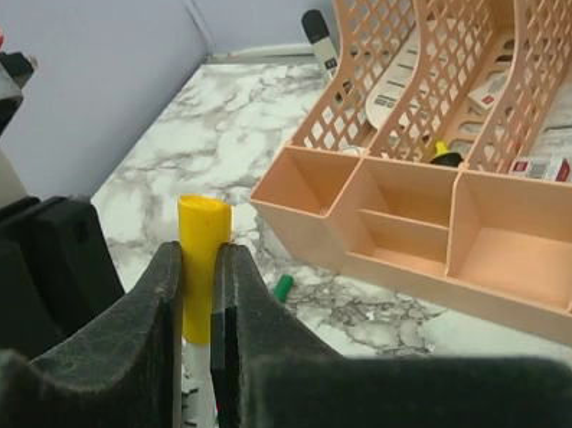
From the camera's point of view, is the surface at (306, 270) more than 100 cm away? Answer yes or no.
No.
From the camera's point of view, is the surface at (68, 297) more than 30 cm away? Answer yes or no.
No.
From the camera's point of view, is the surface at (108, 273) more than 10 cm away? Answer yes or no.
Yes.
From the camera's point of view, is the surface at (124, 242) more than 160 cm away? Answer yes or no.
No.
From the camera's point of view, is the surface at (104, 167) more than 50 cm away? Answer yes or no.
Yes.
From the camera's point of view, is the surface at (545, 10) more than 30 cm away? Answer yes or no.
Yes.
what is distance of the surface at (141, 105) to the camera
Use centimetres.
It's about 83.3 cm away.
